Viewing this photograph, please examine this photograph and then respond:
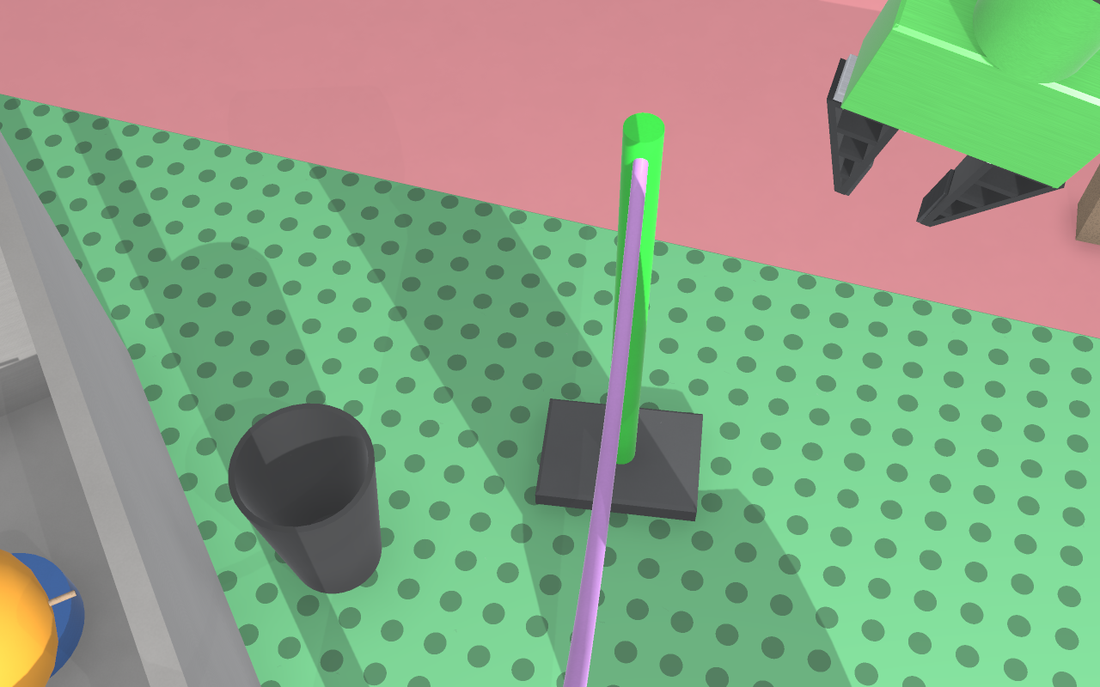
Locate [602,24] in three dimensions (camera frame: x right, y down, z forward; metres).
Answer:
(0.099, -0.600, 2.145)

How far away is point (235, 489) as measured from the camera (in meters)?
0.525

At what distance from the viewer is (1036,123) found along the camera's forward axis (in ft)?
1.316

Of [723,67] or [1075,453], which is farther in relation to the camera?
[723,67]

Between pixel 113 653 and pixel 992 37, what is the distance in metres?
0.493

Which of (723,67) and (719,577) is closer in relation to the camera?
(719,577)

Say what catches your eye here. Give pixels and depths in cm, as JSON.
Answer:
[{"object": "cup", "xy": [310, 487], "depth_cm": 59.7}]

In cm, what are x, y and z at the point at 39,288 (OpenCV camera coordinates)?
(-19.6, -2.1, 43.8)

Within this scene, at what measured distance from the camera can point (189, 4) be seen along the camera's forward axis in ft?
7.210

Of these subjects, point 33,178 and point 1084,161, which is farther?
point 33,178

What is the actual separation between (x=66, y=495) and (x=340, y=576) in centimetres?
17.4

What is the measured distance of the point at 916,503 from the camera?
0.622 m

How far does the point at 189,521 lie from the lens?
588mm

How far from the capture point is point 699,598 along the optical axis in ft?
1.947

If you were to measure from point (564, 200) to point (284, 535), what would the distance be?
1.429 meters

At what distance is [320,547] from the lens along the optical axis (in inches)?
21.01

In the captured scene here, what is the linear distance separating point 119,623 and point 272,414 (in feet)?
0.485

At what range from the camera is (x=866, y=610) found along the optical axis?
588 mm
